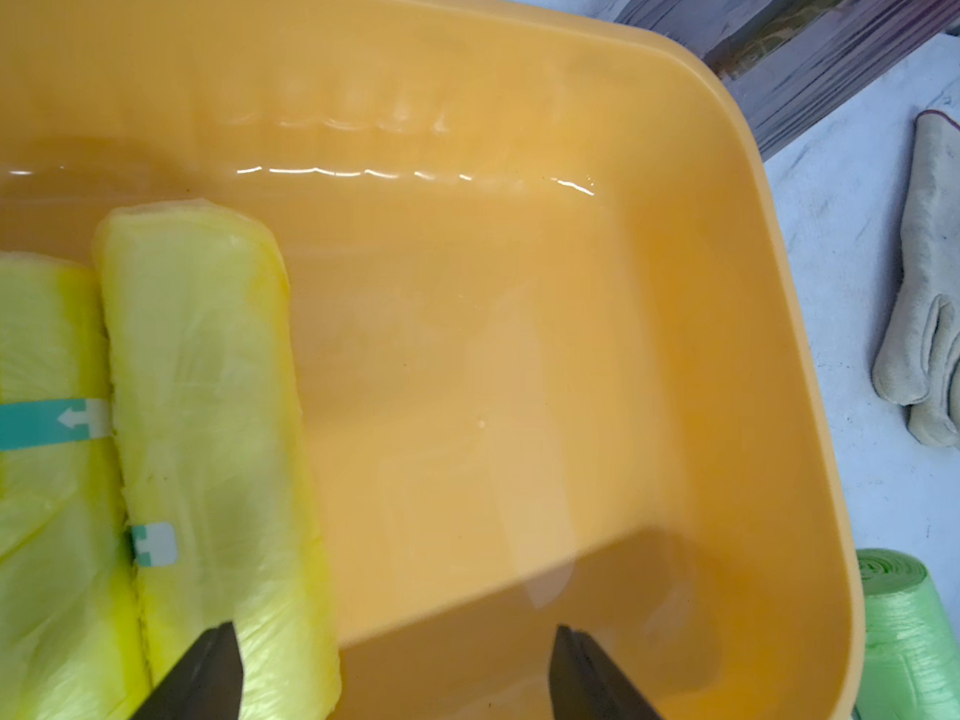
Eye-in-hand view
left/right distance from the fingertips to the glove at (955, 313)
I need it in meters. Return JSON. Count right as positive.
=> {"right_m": 0.364}
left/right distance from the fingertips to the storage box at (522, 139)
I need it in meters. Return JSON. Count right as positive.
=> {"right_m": 0.045}
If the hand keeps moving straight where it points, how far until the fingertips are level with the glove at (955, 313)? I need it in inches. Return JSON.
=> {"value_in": 10.0}
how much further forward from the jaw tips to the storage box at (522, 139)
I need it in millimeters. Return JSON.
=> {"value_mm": 172}
